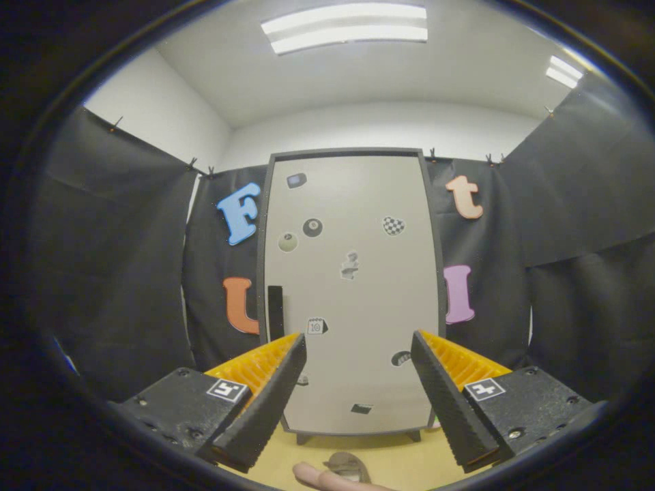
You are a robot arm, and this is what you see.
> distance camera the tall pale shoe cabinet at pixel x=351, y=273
Approx. 43.0 cm
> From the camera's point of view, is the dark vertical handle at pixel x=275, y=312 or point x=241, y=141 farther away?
Point x=241, y=141
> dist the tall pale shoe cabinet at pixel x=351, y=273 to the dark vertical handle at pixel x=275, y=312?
Approx. 17.7 cm
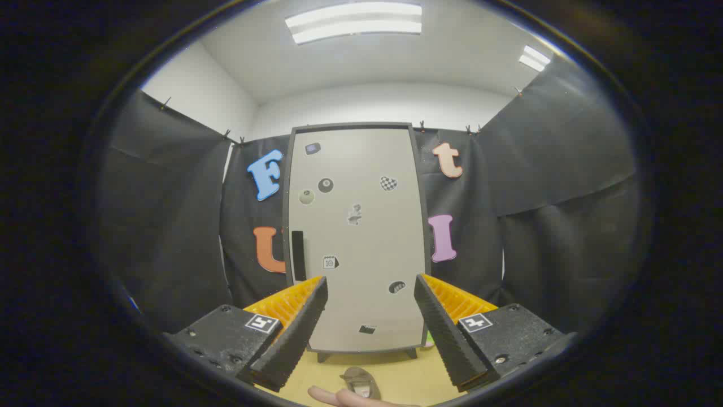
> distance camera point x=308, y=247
Approx. 44.8 cm
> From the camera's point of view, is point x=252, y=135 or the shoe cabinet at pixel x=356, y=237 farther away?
Point x=252, y=135
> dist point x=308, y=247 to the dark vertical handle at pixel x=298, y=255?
Approx. 3.9 cm
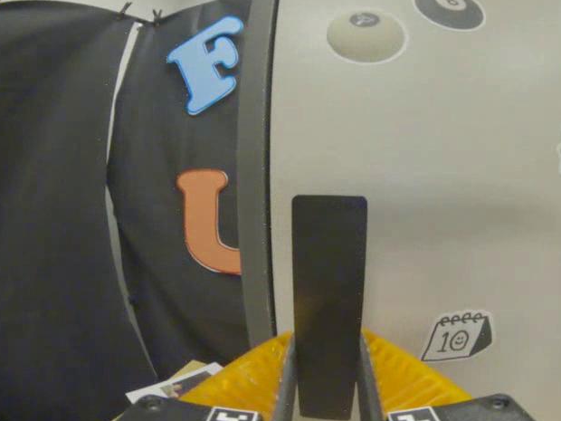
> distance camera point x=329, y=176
Approx. 15.0 cm
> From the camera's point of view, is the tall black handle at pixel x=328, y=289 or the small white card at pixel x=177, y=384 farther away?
The small white card
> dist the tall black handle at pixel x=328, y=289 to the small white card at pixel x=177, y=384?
Approx. 60.6 cm
